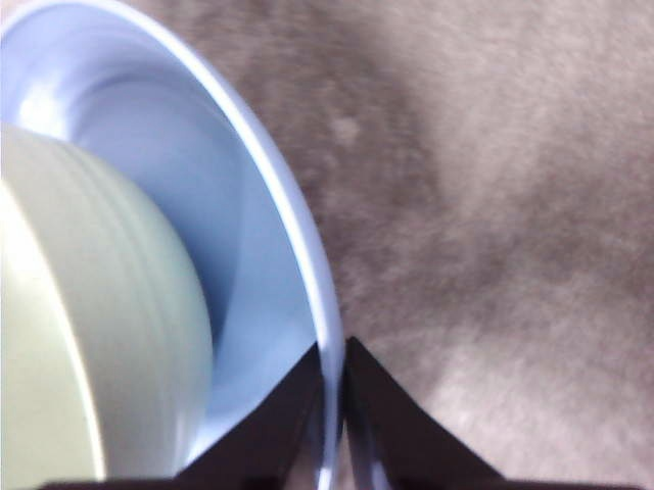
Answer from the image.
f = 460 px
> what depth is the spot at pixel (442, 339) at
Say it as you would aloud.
Thirteen centimetres
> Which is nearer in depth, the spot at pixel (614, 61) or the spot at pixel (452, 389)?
The spot at pixel (614, 61)
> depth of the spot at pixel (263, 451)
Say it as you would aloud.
Seven centimetres
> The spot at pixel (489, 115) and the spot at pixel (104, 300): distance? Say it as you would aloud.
Ten centimetres
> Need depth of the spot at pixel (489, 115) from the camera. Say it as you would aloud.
Twelve centimetres
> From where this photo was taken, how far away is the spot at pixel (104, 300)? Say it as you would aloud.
Ten centimetres
